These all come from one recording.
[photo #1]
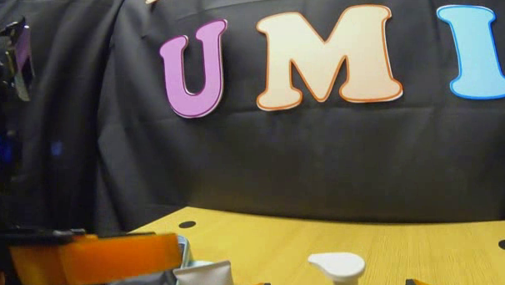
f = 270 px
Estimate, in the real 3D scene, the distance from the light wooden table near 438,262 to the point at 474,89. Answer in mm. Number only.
449
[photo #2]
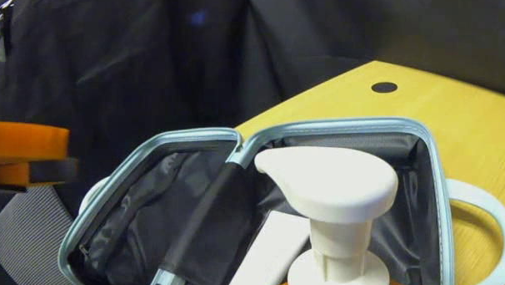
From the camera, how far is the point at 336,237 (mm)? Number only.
82
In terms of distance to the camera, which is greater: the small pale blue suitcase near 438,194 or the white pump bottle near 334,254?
small pale blue suitcase
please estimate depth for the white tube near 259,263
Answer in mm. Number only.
242
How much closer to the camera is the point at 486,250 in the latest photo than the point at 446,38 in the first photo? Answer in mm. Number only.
317
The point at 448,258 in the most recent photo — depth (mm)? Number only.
144
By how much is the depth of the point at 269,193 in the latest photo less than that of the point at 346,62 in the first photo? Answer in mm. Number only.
267
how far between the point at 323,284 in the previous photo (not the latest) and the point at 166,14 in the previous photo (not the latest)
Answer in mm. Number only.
1113
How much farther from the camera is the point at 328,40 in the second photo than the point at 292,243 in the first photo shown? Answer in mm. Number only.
117
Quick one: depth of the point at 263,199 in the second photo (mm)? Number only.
325
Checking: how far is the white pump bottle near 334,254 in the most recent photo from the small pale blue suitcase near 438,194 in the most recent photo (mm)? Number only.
172
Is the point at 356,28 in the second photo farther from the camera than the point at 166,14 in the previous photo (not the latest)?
nope
